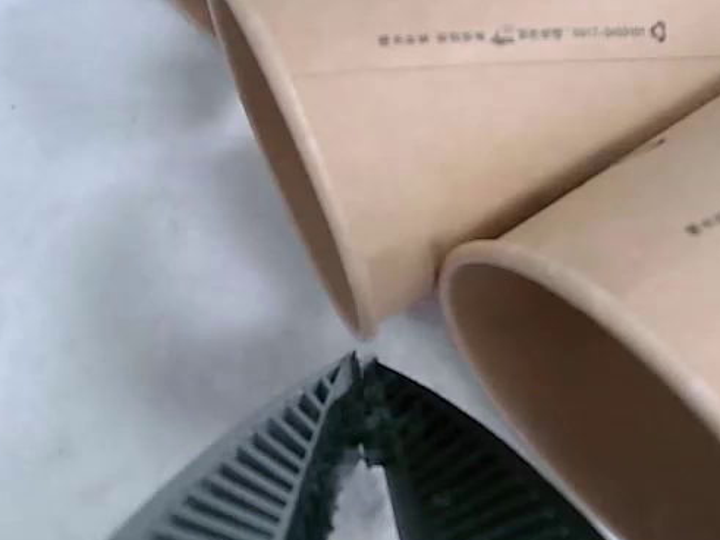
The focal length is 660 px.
- Find the distance between the spot at pixel x=409, y=82 and the camera. Measure in millimeters.
= 105
- The spot at pixel x=79, y=305 is how far from the camera (millimeters)?
= 185
- Is the spot at pixel x=383, y=213 more remote from the camera than the spot at pixel x=263, y=251? Answer yes or no.
= no
